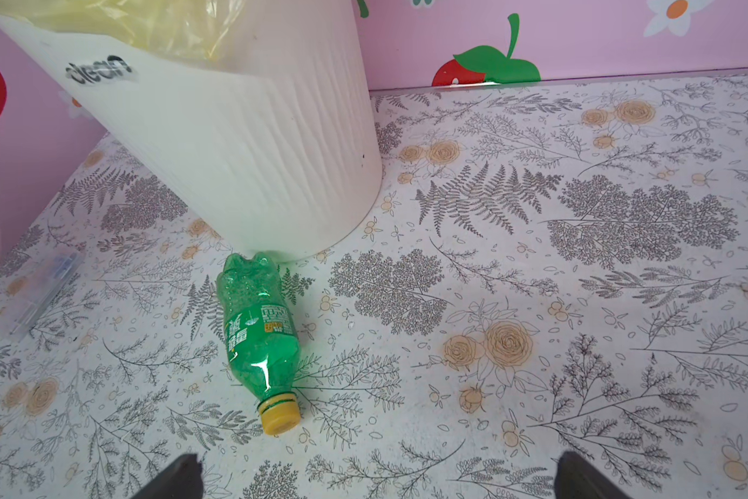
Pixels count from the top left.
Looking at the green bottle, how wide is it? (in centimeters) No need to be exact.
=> 6 cm.
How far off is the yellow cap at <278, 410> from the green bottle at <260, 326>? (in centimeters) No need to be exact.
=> 7 cm.
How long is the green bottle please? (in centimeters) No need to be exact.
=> 15 cm.
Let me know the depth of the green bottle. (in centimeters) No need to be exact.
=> 31 cm.
